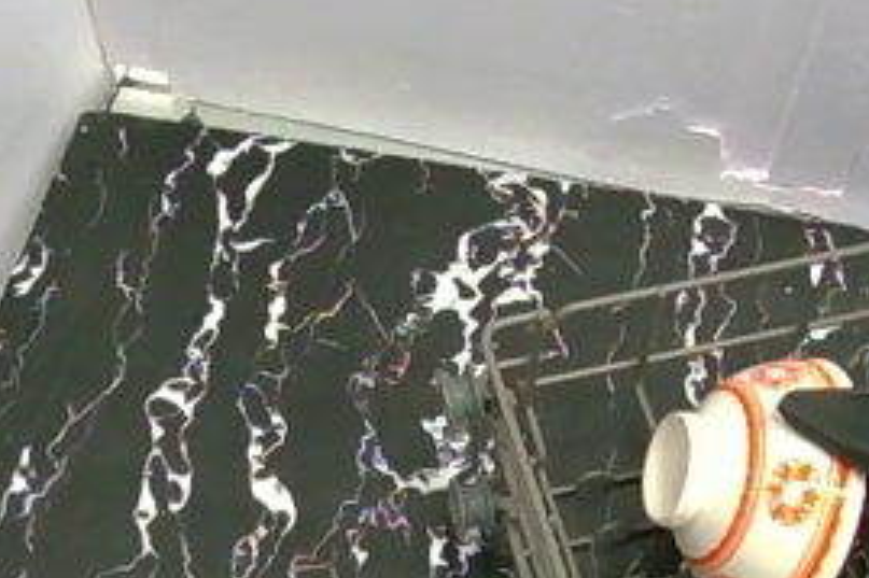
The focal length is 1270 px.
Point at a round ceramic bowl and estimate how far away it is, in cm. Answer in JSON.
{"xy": [757, 505], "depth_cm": 48.8}
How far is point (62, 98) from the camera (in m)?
0.74
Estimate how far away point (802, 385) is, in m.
0.50
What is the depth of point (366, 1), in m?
0.68
